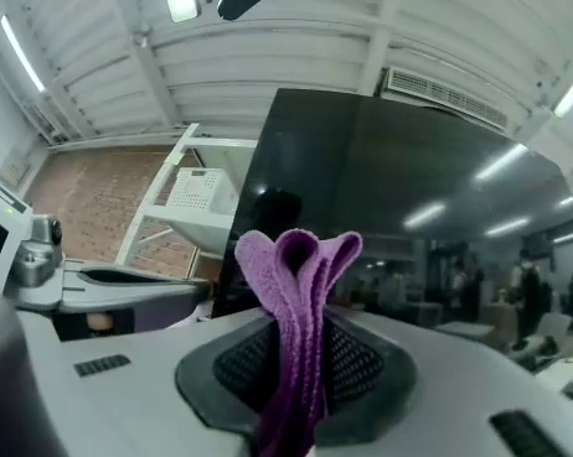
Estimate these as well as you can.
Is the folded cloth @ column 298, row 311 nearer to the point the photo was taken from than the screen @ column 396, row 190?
yes
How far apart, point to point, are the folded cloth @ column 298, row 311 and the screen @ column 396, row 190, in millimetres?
376mm
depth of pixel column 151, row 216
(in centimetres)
73.3cm
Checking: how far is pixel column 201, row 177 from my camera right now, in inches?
32.5in
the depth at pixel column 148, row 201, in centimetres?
76.4cm
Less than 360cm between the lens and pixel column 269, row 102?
yes
